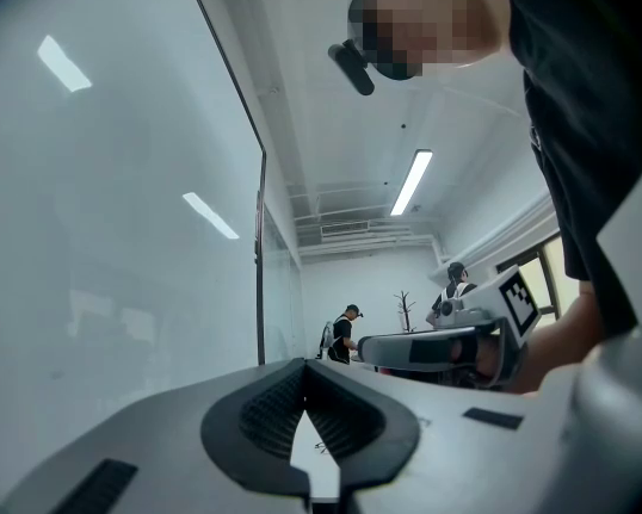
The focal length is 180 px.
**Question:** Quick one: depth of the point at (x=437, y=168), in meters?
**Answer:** 2.563

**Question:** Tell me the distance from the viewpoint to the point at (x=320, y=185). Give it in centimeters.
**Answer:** 292.8

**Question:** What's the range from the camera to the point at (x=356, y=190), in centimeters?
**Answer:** 309.8

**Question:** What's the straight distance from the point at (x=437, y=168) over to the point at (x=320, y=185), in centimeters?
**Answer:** 194.2

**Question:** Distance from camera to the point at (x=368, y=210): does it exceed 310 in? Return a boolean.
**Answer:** false

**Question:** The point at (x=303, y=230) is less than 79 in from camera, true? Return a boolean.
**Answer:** false

